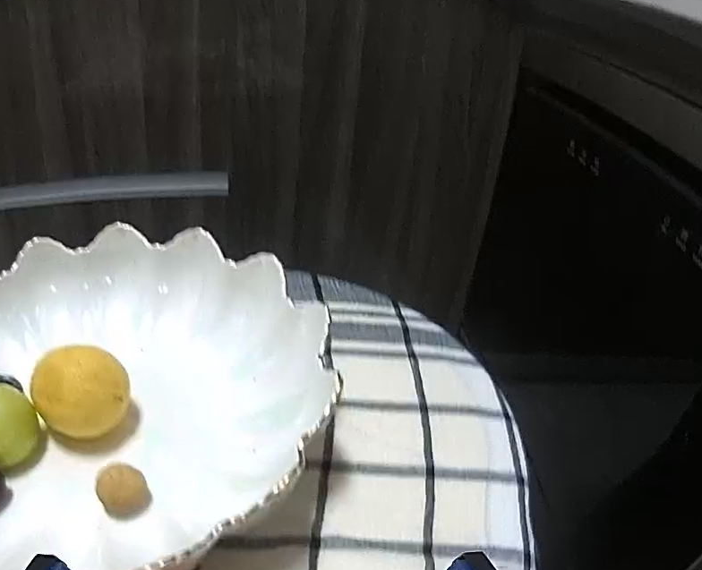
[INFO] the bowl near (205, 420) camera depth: 0.323 metres
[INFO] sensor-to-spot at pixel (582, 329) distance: 0.616 metres
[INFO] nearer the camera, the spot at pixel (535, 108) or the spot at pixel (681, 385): The spot at pixel (681, 385)
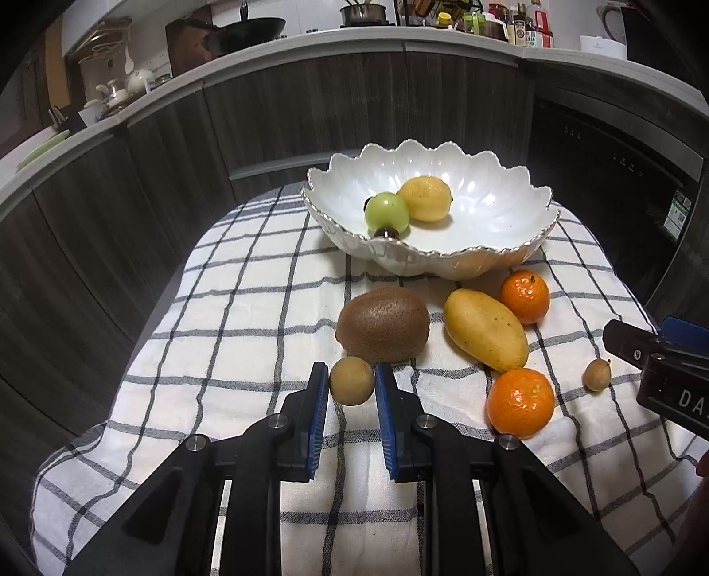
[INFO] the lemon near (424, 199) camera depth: 0.275 metres
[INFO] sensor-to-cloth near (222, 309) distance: 0.252 metres
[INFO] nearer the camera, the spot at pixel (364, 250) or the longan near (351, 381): The longan near (351, 381)
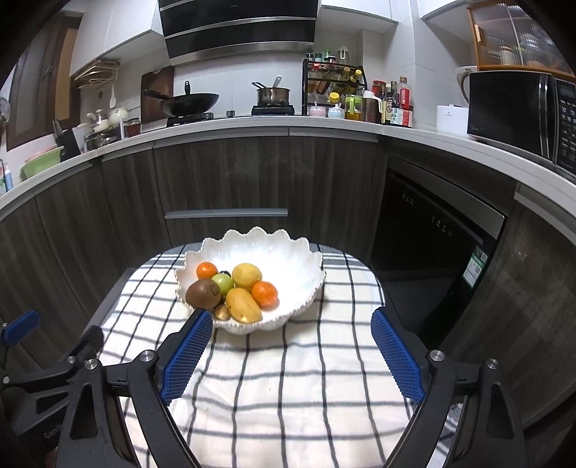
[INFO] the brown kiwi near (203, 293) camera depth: 0.335 metres
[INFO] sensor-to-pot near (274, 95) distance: 0.880 metres
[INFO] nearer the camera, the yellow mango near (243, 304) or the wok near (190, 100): The yellow mango
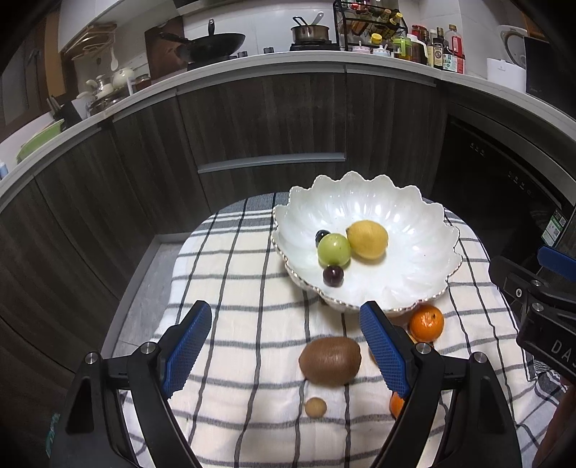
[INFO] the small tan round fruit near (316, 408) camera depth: 0.176 metres
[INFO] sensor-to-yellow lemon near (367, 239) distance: 0.300 metres
